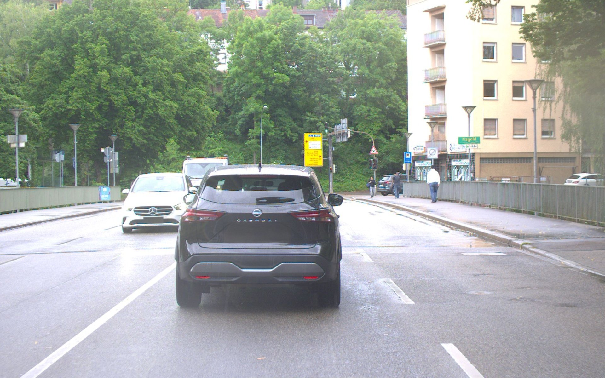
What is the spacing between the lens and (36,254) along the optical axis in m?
21.0

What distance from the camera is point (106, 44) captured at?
79.2m

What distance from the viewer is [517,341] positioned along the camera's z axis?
32.1 feet

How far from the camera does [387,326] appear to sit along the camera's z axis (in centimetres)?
1080

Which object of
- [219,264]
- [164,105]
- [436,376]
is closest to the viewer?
[436,376]

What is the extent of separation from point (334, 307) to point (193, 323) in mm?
1447

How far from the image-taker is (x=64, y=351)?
9.21 m

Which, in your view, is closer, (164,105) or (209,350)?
(209,350)

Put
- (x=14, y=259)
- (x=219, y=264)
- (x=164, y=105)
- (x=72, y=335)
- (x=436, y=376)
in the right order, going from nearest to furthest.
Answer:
(x=436, y=376)
(x=72, y=335)
(x=219, y=264)
(x=14, y=259)
(x=164, y=105)

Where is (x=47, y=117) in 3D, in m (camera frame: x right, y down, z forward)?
(-15.99, -4.24, 68.29)

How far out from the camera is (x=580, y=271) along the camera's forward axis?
55.4 feet

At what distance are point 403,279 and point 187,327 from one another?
5590 mm

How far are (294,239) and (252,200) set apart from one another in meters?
0.59

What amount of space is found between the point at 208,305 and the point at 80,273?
18.4 feet

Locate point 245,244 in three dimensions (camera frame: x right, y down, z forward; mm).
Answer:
(-564, 602, 11050)

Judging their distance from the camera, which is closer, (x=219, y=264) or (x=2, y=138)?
(x=219, y=264)

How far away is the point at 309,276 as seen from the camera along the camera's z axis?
10998mm

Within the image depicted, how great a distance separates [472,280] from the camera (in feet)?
50.8

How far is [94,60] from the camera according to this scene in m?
77.1

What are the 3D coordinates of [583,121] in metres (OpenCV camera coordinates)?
(18.15, -4.08, 69.39)

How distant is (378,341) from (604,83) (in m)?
19.8

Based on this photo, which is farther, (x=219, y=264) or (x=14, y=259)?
(x=14, y=259)

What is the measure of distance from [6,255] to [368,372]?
47.4 feet
